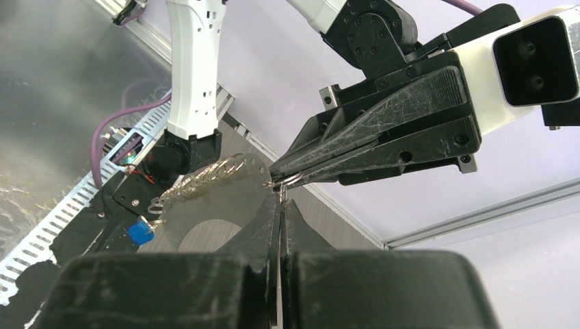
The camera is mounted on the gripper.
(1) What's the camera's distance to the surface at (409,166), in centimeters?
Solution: Depth: 20.5 centimeters.
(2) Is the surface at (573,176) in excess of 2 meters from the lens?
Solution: Nope
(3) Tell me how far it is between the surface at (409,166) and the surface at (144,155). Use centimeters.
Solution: It comes to 48.3 centimeters.
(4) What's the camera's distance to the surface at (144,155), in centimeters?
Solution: Looks like 54.2 centimeters.
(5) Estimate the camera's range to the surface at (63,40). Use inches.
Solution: Its depth is about 21.0 inches.
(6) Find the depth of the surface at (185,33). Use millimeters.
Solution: 375 millimeters or so.
